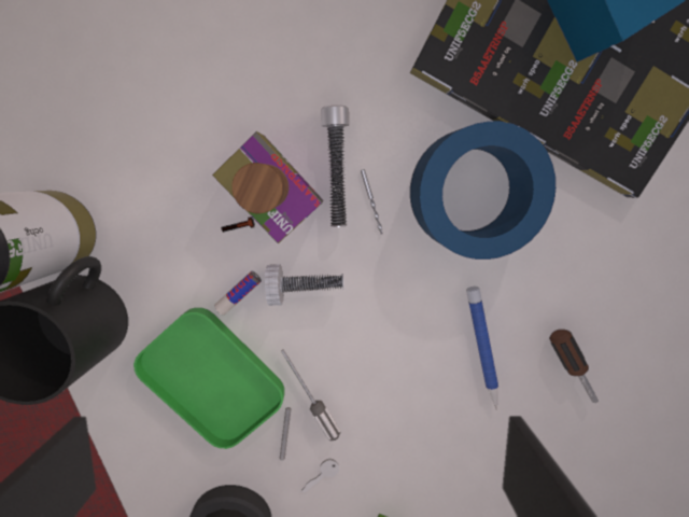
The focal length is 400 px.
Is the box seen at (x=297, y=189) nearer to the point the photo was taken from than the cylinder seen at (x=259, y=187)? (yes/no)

No

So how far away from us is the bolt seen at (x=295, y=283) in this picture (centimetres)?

36.4 cm

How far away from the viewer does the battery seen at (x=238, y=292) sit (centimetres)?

37.7 cm

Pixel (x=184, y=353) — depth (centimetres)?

40.0 cm

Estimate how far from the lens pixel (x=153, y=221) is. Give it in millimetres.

375 mm

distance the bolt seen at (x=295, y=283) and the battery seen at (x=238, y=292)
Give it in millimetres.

58 mm

